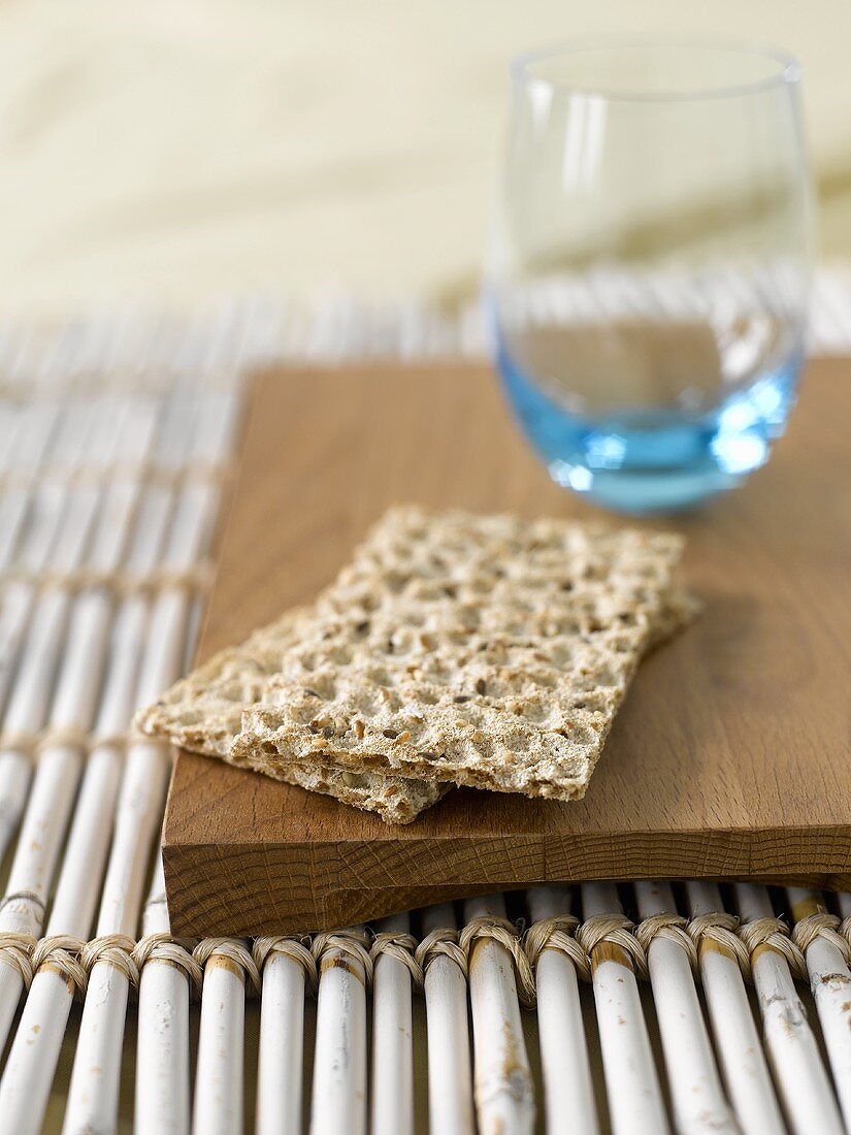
**Question:** Would you say the blue glass base @ column 654, row 442 lies more than 670 millimeters from where the camera is? (yes/no)
**Answer:** no

**Question:** depth of the glass rim @ column 657, row 43
[millimetres] A rough figure will do. Leave out the unit.
**Answer:** 482

**Question:** Would you say the spot at pixel column 437, row 421 lies more than 320 millimeters from where the camera is? (yes/no)
**Answer:** yes

**Question:** Can you tell me which is farther away, the stacked cracker @ column 440, row 661 or the spot at pixel column 620, row 358?
**Answer:** spot at pixel column 620, row 358

**Question:** Give me the direct distance from the stacked cracker @ column 440, row 661 to the glass rim @ column 657, row 43. [millimetres] A rough figure will do. Leave out the unit.
**Answer:** 169

**Question:** Give me the range from the camera to the spot at pixel column 273, row 415. [millimetres] A rough figure will do. Leave out the unit.
**Answer:** 556

